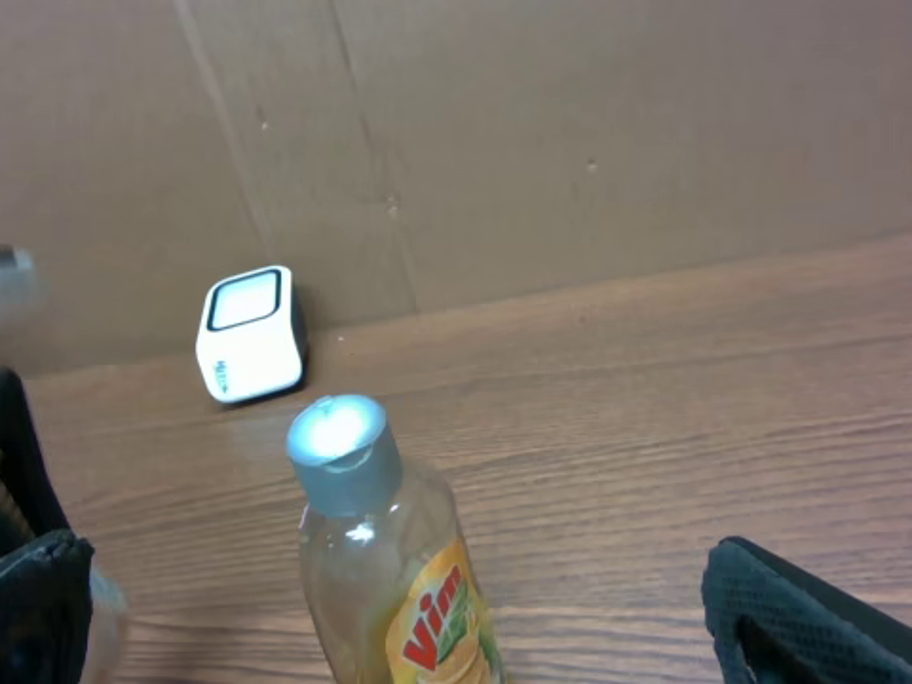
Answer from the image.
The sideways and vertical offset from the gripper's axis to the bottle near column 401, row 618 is 3 millimeters to the left and 85 millimeters down.
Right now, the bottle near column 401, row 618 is 107 millimeters from the gripper tips.
